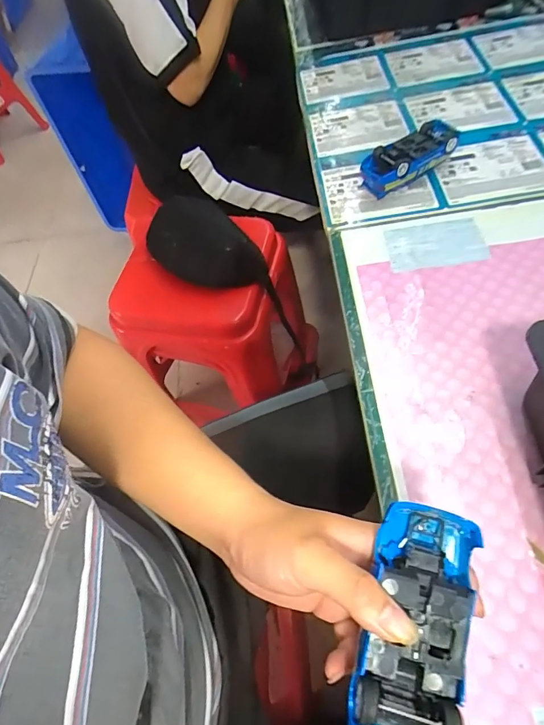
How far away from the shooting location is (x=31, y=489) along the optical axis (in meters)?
0.215

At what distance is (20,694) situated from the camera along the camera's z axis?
0.652 ft

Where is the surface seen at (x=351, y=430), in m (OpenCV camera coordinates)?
(0.093, 0.079, 0.497)

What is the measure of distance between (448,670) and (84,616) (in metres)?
0.198

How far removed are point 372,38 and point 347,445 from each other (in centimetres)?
82.8

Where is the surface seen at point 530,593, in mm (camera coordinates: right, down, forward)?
(194, 174, 320)

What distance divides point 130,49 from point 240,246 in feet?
1.512

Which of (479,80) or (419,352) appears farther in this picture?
(479,80)

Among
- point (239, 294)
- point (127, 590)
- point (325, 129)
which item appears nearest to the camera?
point (127, 590)

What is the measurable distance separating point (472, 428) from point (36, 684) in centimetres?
36.0

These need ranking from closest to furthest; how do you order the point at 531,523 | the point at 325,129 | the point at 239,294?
the point at 531,523, the point at 325,129, the point at 239,294

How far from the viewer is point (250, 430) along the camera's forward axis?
1.632 feet

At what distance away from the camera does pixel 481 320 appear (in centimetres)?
45.5

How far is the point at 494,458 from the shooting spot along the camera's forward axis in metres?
0.369

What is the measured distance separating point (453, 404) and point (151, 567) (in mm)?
299

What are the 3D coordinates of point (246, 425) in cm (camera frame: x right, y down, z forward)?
(-3.1, 7.5, 50.3)

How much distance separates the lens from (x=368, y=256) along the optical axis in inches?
20.24

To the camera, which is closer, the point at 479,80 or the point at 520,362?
the point at 520,362

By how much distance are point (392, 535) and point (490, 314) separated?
30.3 centimetres

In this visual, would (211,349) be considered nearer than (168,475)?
No

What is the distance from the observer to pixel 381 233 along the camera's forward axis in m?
0.534

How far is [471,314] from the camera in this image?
45.8 centimetres

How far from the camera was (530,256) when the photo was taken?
19.50 inches
